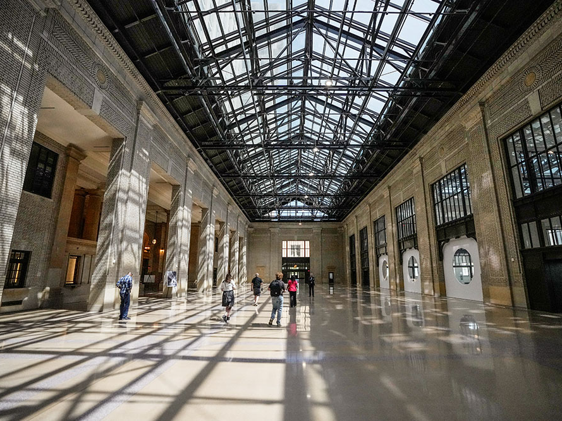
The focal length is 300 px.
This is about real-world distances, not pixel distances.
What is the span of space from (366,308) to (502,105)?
10.6 meters

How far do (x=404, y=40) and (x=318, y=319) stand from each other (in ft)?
39.3

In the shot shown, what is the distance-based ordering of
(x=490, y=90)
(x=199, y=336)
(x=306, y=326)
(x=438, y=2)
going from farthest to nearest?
(x=490, y=90)
(x=438, y=2)
(x=306, y=326)
(x=199, y=336)

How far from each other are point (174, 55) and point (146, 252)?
83.0 ft

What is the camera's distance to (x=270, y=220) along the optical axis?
45377mm

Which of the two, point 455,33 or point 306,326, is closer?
point 306,326

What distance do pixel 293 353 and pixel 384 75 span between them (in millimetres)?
13617

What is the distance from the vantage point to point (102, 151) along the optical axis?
15.8 meters

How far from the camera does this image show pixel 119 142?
1280 cm

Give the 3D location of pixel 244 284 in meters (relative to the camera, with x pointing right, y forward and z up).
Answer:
(-4.56, 37.93, -9.52)

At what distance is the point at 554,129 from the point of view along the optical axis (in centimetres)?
1029

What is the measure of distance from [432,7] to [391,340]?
1181cm

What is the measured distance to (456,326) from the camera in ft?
27.2

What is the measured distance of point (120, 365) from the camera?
491 cm

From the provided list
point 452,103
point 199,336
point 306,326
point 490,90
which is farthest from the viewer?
point 452,103

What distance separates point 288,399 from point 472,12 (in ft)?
41.7

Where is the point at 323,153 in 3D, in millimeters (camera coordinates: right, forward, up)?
(3906, 26631, 5188)

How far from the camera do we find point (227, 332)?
25.4 ft

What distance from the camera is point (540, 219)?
10831 mm

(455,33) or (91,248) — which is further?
(91,248)

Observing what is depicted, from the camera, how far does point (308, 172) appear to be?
34.9m

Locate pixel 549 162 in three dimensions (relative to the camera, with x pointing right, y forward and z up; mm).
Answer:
(9801, 10509, 1749)

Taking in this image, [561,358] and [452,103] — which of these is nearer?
[561,358]
